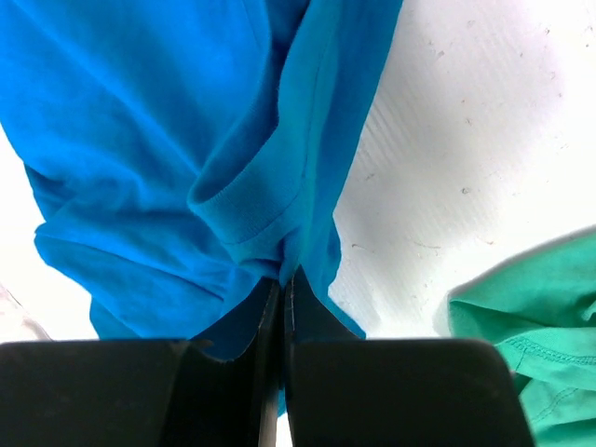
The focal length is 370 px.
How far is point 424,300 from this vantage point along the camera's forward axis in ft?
0.67

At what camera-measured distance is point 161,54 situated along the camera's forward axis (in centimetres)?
15.6

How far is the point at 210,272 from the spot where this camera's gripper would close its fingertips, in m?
0.05

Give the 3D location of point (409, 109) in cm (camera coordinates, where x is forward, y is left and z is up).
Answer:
(18.0, -5.4, 5.7)

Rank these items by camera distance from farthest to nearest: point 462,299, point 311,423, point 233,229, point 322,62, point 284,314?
point 462,299 > point 322,62 > point 233,229 > point 284,314 > point 311,423

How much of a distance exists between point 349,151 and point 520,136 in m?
0.09

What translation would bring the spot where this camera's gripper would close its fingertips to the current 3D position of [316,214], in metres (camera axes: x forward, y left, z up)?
(0.015, -0.012, 0.024)

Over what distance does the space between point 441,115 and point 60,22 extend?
0.17 meters

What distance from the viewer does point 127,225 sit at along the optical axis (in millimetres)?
169

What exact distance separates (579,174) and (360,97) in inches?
4.86

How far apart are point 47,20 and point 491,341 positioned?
0.25 meters

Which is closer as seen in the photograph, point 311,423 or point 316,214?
point 311,423

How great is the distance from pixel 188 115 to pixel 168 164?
24mm

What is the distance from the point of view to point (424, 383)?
3.1cm

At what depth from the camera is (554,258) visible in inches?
7.54

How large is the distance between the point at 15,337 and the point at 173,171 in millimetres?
143

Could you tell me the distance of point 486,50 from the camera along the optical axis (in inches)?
6.85

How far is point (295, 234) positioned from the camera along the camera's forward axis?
13.4 cm

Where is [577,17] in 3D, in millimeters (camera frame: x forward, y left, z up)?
(170, -130, 98)

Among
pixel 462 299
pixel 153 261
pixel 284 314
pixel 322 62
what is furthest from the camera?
pixel 462 299

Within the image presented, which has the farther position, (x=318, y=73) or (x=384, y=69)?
(x=384, y=69)

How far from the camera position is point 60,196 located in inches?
7.01

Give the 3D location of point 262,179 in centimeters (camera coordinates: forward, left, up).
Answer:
(12.9, 1.3, 1.6)

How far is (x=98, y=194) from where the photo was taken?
0.572 ft

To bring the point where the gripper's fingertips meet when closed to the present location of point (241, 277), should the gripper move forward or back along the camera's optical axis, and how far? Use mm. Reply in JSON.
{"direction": "forward", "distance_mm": 25}

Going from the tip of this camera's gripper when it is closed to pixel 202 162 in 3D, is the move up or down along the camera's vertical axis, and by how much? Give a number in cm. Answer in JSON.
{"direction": "up", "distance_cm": 4.7}

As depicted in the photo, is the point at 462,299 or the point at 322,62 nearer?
the point at 322,62
